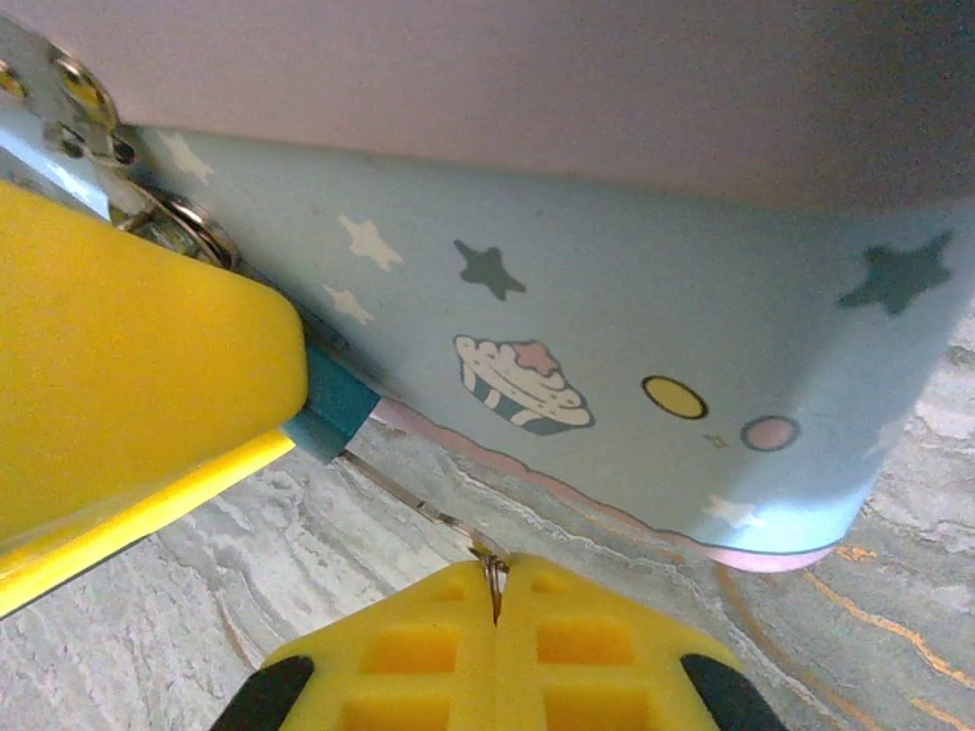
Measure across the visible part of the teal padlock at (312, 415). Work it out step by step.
Physical size ≈ 1.2 cm
Edges: (294, 440), (346, 371)
Size in pixels = √((346 − 294)² + (440 − 371)²) = 86 px
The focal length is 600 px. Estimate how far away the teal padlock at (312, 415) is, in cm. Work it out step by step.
Distance from the camera = focal length × physical size ÷ size in pixels = 600 × 1.2 ÷ 86 = 8.4 cm
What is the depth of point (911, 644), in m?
0.11
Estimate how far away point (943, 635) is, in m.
0.11
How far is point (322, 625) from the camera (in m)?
0.16
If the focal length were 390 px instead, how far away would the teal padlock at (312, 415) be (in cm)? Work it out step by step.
Distance from the camera = focal length × physical size ÷ size in pixels = 390 × 1.2 ÷ 86 = 5.4 cm
